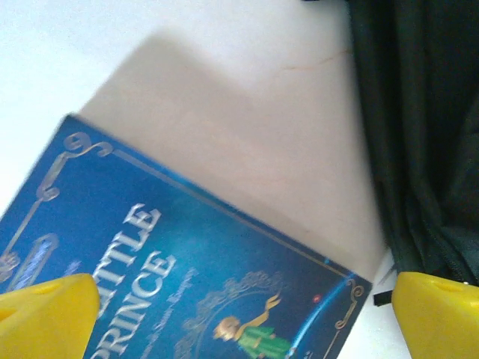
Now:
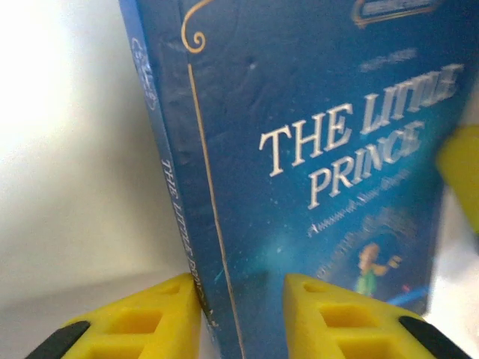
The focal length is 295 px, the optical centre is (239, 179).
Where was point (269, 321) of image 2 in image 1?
out of view
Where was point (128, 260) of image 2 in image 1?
out of view
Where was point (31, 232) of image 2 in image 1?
out of view
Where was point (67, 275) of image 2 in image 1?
out of view
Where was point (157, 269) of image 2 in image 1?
out of view
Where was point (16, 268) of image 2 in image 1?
out of view
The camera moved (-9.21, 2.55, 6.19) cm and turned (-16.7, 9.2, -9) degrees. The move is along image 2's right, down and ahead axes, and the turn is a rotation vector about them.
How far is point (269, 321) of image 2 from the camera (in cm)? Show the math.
Match in image 1: out of view, so can't triangulate
Depth by eye ≈ 10.4 cm
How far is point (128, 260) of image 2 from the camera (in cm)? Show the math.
Match in image 1: out of view, so can't triangulate
Depth by eye ≈ 8.9 cm
